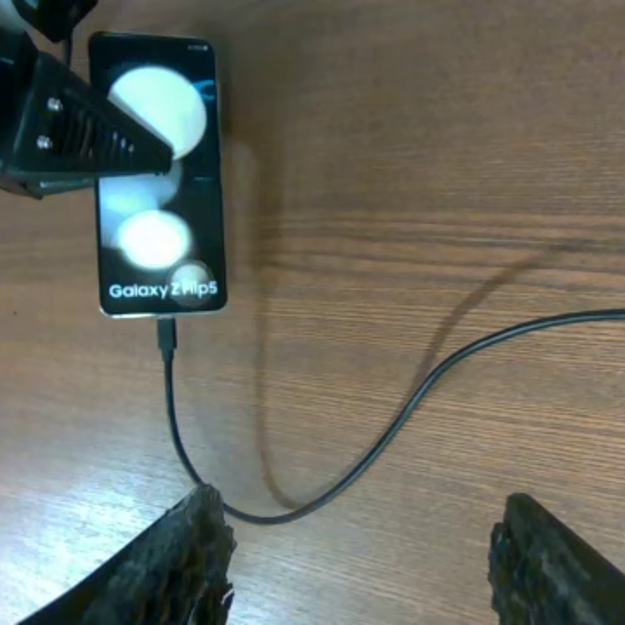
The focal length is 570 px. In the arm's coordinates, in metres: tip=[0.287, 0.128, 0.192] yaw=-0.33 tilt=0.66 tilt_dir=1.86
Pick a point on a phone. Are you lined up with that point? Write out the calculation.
Phone: pixel (160, 214)
Going straight down, the gripper lands at: (537, 418)
Offset right in the image: about -0.203 m
Offset up in the image: about 0.114 m
Image right, in the arm's axes = (cos(yaw), sin(yaw)) = (cos(-0.33), sin(-0.33)) = (0.946, -0.324)
Image up, in the arm's axes = (-sin(yaw), cos(yaw)) = (0.324, 0.946)
Move = offset right * image right + offset up * image up = -0.203 * (0.946, -0.324) + 0.114 * (0.324, 0.946) = (-0.155, 0.174) m
Target = tip + move = (0.287, 0.128) + (-0.155, 0.174) = (0.132, 0.302) m
Length of the move = sqrt((-0.155)^2 + 0.174^2) = 0.233 m
Lined up (within 0.02 m)? 0.233 >= 0.02, so no
